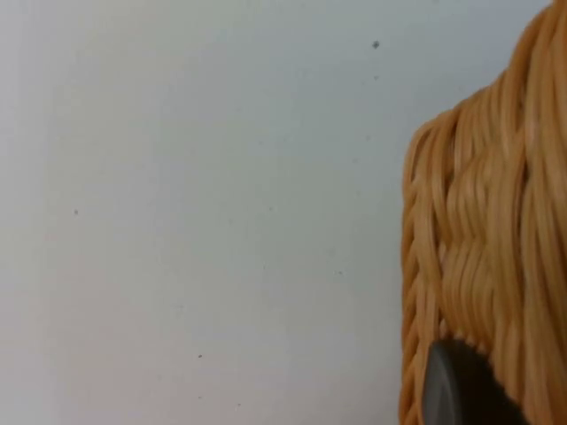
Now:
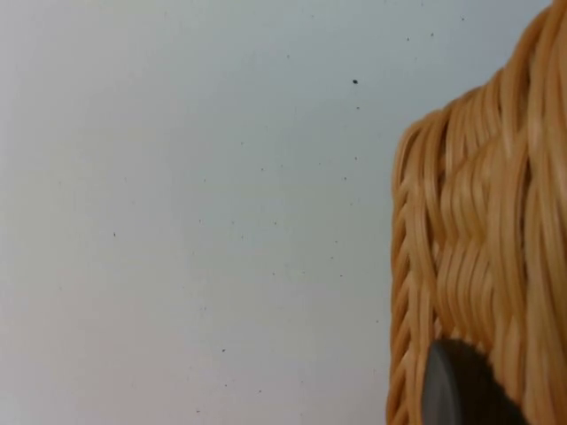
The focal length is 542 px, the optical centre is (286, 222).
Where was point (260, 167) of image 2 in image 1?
[249, 145]
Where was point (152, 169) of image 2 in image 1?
[123, 139]
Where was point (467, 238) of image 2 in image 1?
moved
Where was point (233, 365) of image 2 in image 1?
[208, 372]
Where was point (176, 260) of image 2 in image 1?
[147, 249]
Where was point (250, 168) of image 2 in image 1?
[238, 145]
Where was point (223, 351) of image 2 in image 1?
[197, 356]
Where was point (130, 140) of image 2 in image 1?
[97, 102]
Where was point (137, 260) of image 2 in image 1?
[100, 247]
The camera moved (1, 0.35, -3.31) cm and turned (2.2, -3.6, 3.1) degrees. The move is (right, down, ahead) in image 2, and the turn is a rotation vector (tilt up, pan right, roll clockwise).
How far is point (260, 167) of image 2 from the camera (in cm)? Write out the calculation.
Same point in image 1: (249, 145)
Lens distortion: small
Without the rotation = (249, 145) rotated by (-2.2, 3.6, -3.1) degrees = (280, 167)
Parallax in x = 280 - 260 = 20 px
Pixels from centre = 280 - 286 = -6 px
Depth = (focal length * move right - pixels from centre * move ahead) / parallax = (542 * 1 - (-6) * (-3.31)) / 20 = (542 - 19.86) / 20 = 522.14 / 20 = 26.1 cm
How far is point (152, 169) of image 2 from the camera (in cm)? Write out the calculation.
Same point in image 1: (123, 139)
Lens distortion: small
Without the rotation = (123, 139) rotated by (-2.2, 3.6, -3.1) degrees = (157, 169)
Parallax in x = 157 - 152 = 5 px, too small to triangulate
Depth by eye ≈ 23.2 cm
